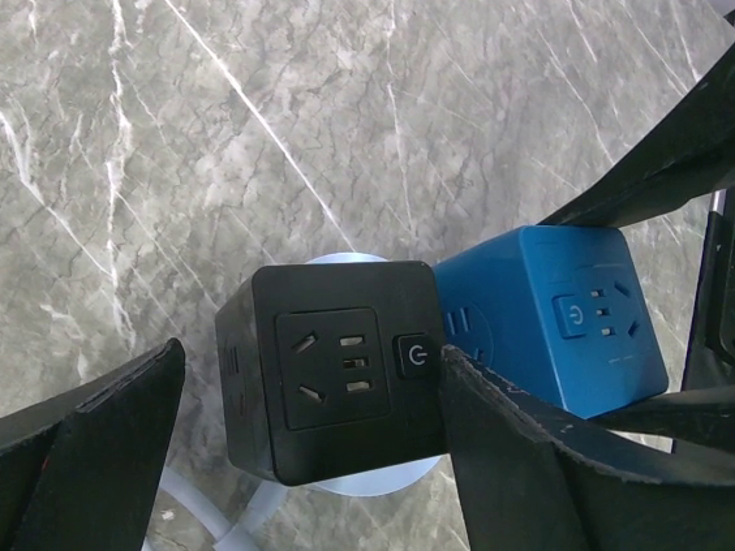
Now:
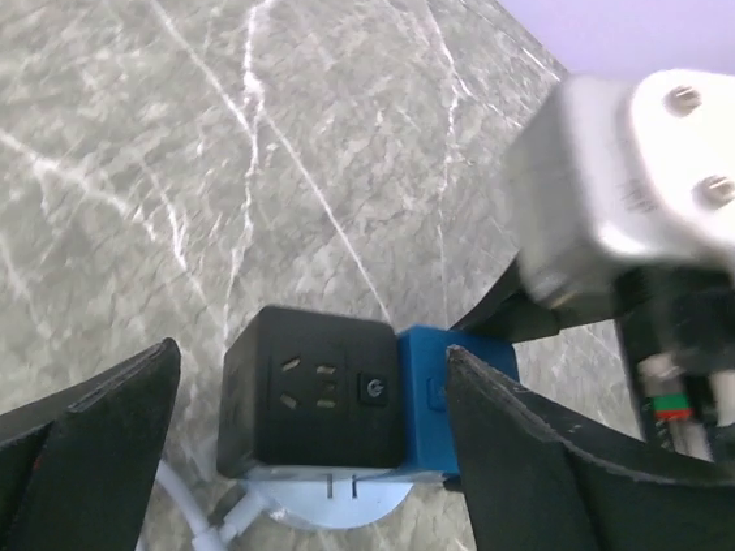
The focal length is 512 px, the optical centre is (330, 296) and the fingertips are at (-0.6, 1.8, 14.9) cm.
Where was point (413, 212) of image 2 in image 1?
[353, 72]
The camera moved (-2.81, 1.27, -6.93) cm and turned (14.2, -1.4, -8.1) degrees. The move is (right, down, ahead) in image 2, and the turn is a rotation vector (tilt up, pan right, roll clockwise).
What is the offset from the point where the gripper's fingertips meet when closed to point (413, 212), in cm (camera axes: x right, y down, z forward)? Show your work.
In image 1: (353, 72)
Lens distortion: small
Corrected for the turn = (353, 72) rotated by (-14.2, 1.4, 8.1) degrees = (384, 216)
Disparity in x = 384 - 413 = -29 px
Pixels from centre = 384 - 330 = 54 px
Depth = (focal length * move right - pixels from centre * move ahead) / disparity = (512 * (-2.81) - 54 * (-6.93)) / (-29) = (-1438.72 - (-374.22)) / (-29) = -1064.5 / (-29) = 36.7 cm
Right of the camera = (x - centre x) * depth / focal length = (413 - 330) * 36.7 / 512 = 5.9 cm
Down from the camera = (y - centre y) * depth / focal length = (212 - 296) * 36.7 / 512 = -6.0 cm
From the fingertips = (right, down, depth) - fingertips = (5.9, -6.0, 36.7) - (-0.6, 1.8, 14.9) = (6.5, -7.8, 21.8) cm
Between the fingers? no
